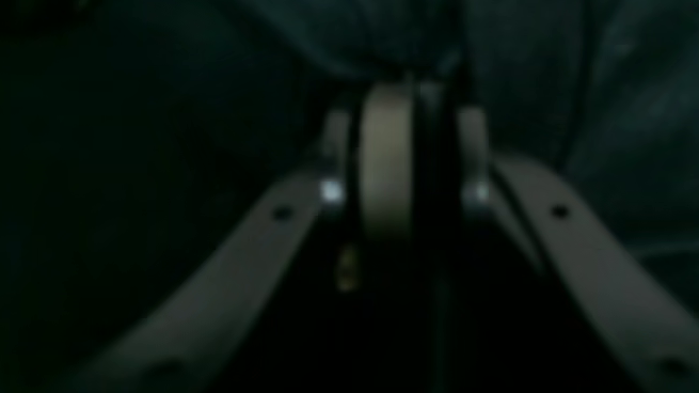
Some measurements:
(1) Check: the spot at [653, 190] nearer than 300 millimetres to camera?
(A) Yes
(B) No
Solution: A
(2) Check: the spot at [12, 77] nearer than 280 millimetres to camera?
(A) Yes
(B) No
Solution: A
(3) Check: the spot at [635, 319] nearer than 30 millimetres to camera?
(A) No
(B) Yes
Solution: A
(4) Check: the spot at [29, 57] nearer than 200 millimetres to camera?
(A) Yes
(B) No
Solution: A
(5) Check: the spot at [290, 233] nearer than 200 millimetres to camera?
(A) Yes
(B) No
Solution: A
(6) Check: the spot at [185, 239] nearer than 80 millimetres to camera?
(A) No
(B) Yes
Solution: A
